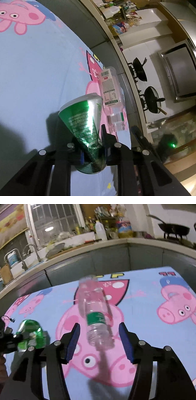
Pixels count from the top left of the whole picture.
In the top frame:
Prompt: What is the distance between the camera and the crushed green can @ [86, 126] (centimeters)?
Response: 8.4 cm.

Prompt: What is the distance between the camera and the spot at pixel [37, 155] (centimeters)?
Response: 5.6 cm.

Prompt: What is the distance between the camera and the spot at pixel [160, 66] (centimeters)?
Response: 110.9 cm.

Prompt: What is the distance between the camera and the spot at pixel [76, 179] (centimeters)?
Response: 10.1 cm.

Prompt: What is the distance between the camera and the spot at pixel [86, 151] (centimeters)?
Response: 7.8 cm.

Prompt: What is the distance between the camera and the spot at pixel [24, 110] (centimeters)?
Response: 7.8 cm.

